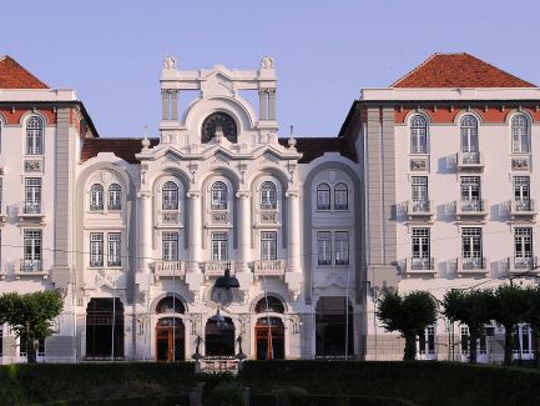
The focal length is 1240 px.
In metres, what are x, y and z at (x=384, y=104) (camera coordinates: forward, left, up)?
(74.89, -6.89, 5.92)

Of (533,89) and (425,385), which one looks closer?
(425,385)

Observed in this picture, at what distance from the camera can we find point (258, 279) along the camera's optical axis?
75.5m

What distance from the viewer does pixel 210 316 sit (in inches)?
2948

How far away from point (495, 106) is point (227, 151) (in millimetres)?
16449

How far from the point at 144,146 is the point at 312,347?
635 inches

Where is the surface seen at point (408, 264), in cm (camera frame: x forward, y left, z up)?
(7392, -820, -362)

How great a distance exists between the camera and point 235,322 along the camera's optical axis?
75.0 m

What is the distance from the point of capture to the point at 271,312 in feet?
247

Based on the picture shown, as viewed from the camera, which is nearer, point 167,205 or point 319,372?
point 319,372

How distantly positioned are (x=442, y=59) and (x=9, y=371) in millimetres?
35593

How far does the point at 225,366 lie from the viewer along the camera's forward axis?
6565 centimetres

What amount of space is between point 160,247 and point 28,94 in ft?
40.5

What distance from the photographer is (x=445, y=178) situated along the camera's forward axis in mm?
75045

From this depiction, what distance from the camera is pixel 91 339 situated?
74.6 m

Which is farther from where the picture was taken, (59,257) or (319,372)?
(59,257)

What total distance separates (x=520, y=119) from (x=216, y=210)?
63.4ft

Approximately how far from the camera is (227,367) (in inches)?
2570

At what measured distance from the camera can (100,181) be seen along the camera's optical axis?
76.7m

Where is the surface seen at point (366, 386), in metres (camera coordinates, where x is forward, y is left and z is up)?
(60.73, -4.68, -8.93)

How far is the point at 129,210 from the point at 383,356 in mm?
17872
